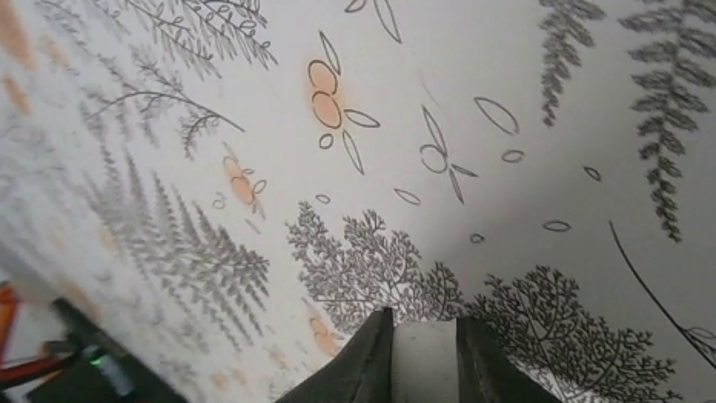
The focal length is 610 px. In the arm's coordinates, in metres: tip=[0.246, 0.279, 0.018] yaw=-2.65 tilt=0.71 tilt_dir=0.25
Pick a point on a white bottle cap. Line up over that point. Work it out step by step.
White bottle cap: at (427, 382)
Spot straight below the gripper: (442, 311)
Error right in the picture ≈ 0.011 m, after correcting for the viewing angle (in raw pixels, the point is left of the landing spot)
Error up in the picture ≈ -0.001 m
Picture right, in the arm's axes = (cos(yaw), sin(yaw)) = (cos(-2.65), sin(-2.65)) = (-0.882, -0.472)
Picture up, in the arm's axes = (-sin(yaw), cos(yaw)) = (0.472, -0.882)
Move = error right × picture right + error up × picture up = 0.011 × (-0.882, -0.472) + (-0.001) × (0.472, -0.882) = (-0.010, -0.004) m
Goal = tip + move = (0.246, 0.279) + (-0.010, -0.004) = (0.236, 0.275) m
Distance to move = √((-0.010)² + (-0.004)²) = 0.011 m
Lined up before moving (within 0.02 m)? 0.011 < 0.02, so yes
